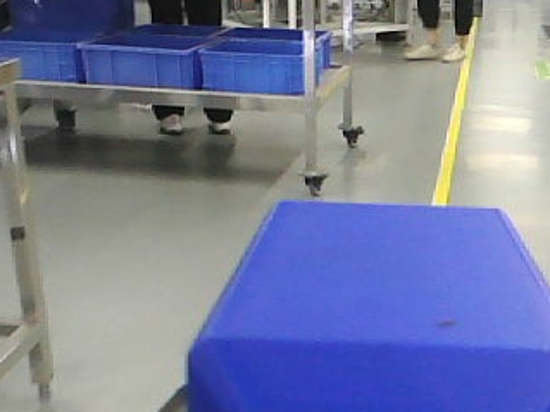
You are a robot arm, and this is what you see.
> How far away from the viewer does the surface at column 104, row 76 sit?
The depth is 3.45 m.
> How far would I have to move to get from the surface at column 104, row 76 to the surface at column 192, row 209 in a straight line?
Somewhere around 0.66 m.
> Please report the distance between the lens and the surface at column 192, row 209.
Roughly 3.23 m.
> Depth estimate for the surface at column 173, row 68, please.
Looks like 3.38 m.
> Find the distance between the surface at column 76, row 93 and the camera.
It's 3.46 m away.
